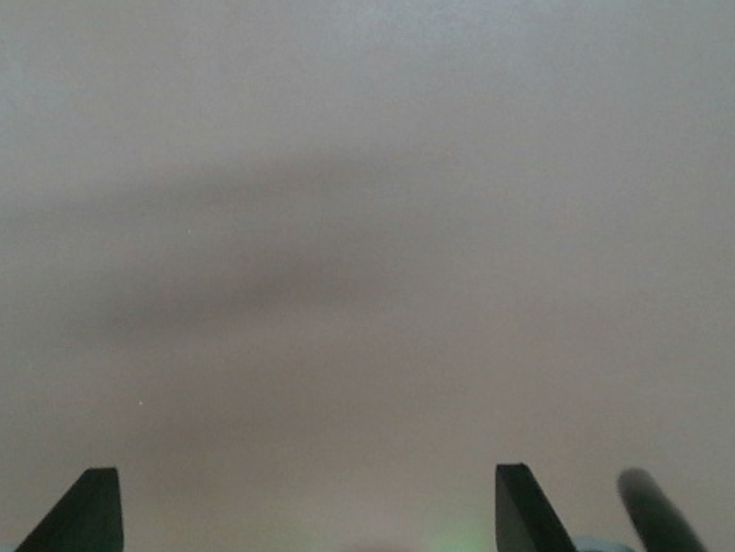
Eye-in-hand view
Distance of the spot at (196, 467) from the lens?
70.9 cm.

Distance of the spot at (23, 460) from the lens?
71.0 cm.

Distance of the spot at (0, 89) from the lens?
57.8 cm.

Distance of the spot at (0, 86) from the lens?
57.7 cm.

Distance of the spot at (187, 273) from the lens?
63.6 cm.

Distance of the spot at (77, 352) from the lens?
66.5 cm.

